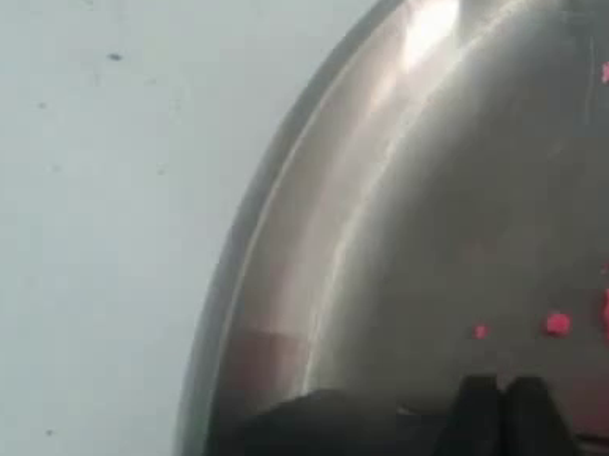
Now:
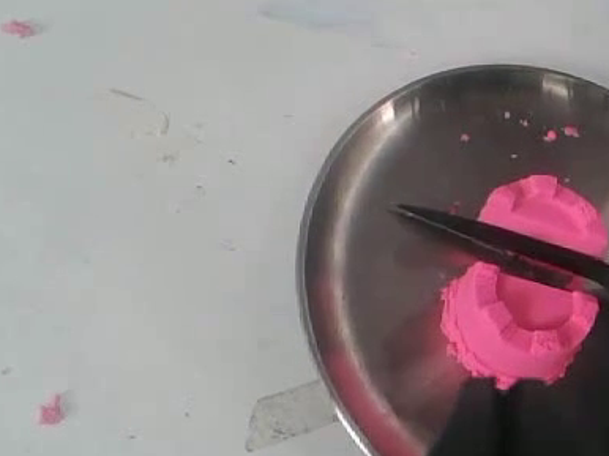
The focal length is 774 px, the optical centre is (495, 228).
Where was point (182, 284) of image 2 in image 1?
out of view
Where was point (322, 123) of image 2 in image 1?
[227, 66]
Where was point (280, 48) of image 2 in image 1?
out of view
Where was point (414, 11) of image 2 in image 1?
out of view
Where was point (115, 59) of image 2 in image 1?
out of view
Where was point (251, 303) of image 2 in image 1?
out of view
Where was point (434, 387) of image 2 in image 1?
out of view
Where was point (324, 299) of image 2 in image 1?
out of view
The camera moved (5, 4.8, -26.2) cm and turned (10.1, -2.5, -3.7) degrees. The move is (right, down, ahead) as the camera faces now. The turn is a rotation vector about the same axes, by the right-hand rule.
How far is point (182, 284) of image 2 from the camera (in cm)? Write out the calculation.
In image 1: out of view, so can't triangulate
Depth ≈ 34.7 cm
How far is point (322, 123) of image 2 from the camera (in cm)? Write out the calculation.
In image 1: (227, 66)
Lens distortion: small
Corrected for the turn = (227, 66) rotated by (-10.1, 2.5, 3.7) degrees = (276, 191)
Disparity in y = 191 - 123 = 68 px
Pixels from centre = 191 - 228 = -37 px
Depth = (focal length * move down - pixels from centre * move ahead) / disparity = (774 * 4.8 - (-37) * (-26.2)) / 68 = (3715.2 - 969.4) / 68 = 2745.8 / 68 = 40.4 cm
